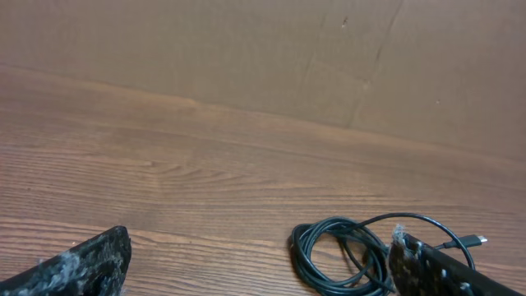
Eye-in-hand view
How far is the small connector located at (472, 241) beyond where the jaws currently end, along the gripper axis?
14.2 centimeters.

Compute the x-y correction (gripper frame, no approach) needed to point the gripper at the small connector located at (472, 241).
22.5 centimeters to the right, 14.3 centimeters down.

